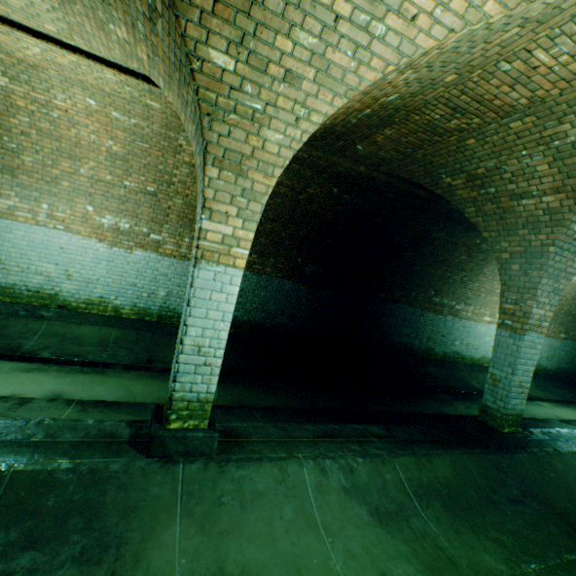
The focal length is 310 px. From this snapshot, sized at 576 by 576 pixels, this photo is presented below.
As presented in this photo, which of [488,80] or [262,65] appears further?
[488,80]

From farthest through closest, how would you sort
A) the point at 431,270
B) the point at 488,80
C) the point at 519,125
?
the point at 431,270
the point at 519,125
the point at 488,80

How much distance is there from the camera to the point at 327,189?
7.40m

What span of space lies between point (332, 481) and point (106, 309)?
623cm

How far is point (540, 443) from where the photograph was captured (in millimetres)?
5344

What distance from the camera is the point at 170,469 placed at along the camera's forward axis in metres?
2.82

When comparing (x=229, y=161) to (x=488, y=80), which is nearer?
(x=229, y=161)

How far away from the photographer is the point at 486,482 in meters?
4.01

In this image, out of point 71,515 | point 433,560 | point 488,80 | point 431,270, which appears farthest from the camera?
point 431,270

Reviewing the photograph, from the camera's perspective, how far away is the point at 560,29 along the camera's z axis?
2.55 metres

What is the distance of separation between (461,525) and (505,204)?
14.4 ft

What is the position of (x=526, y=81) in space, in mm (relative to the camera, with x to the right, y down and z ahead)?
(2446, -2114, 3151)

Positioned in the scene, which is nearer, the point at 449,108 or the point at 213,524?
the point at 213,524

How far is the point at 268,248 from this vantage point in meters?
8.27

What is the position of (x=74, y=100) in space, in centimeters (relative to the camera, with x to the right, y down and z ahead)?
(-373, -328, 559)

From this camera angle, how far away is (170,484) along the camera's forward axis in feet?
8.96

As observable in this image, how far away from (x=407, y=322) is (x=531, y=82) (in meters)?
7.99

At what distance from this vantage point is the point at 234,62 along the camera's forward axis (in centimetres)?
248

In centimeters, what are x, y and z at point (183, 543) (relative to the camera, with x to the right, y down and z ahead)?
(-80, 197, 239)

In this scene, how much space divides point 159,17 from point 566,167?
4746 mm

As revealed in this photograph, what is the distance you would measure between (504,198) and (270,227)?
5.05 metres

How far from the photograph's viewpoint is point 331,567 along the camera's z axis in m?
2.49

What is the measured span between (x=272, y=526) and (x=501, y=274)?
504cm
